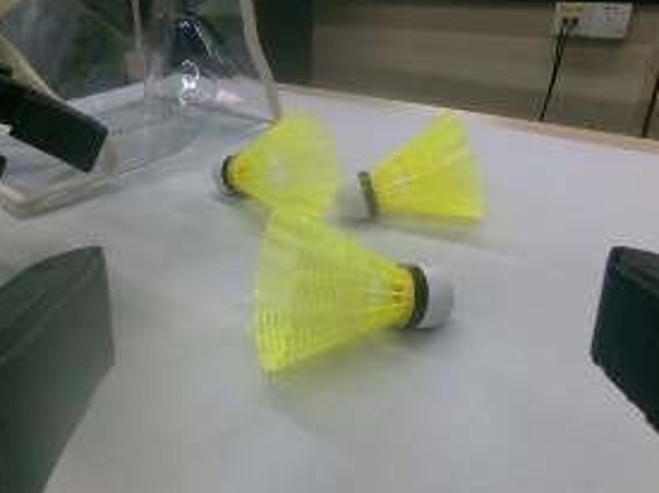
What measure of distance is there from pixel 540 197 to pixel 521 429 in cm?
19.3

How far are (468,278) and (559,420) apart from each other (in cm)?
8.7

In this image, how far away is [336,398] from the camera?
19.3 centimetres

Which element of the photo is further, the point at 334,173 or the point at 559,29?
the point at 559,29

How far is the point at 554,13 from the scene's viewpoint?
4.562 feet

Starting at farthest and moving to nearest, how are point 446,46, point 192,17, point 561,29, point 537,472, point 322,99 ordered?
point 446,46, point 561,29, point 322,99, point 192,17, point 537,472

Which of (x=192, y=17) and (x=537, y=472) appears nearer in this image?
(x=537, y=472)

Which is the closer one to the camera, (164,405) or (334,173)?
(164,405)

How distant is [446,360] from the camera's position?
0.209m

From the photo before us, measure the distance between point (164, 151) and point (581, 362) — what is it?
339mm

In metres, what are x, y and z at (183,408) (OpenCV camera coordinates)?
(-0.053, 0.059, 0.189)

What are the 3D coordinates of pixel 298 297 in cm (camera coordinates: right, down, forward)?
(-1.1, 1.8, 17.9)

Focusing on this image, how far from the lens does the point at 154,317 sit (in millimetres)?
235

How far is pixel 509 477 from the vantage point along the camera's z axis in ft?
0.538

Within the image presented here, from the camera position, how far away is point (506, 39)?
1.495 meters

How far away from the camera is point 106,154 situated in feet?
1.170

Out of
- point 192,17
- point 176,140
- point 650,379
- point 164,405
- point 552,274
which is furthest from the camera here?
point 176,140

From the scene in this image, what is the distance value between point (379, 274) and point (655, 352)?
12.9 centimetres

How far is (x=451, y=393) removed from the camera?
19.4 cm

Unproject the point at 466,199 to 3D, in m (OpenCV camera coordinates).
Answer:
(0.074, -0.026, 0.289)

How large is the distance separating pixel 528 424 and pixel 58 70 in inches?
12.27

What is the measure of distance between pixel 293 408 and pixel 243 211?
0.165m

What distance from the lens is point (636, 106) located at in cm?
138.9
